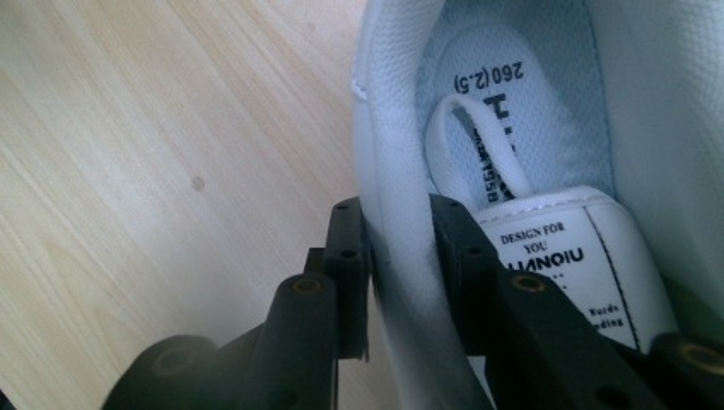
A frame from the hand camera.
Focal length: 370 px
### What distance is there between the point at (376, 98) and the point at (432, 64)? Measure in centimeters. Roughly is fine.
~7 centimeters

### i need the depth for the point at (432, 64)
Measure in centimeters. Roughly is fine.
~15 centimeters

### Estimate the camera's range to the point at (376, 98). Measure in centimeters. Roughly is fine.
~9 centimeters

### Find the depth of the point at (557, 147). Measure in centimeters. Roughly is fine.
~15 centimeters

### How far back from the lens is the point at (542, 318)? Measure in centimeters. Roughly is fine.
~6 centimeters

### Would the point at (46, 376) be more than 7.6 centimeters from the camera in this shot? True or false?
true

